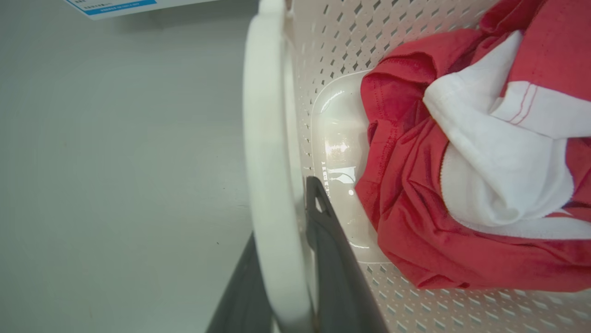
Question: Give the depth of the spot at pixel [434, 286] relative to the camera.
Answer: Its depth is about 16.1 cm.

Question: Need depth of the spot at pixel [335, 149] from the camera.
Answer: Roughly 20.0 cm from the viewpoint.

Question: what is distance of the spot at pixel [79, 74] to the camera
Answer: Somewhere near 20.9 cm.

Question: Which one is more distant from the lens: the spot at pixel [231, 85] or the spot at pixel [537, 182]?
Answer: The spot at pixel [231, 85] is farther.

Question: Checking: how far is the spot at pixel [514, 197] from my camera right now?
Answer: Around 11.7 cm.

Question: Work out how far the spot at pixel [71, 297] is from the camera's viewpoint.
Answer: 21.4 cm, roughly.

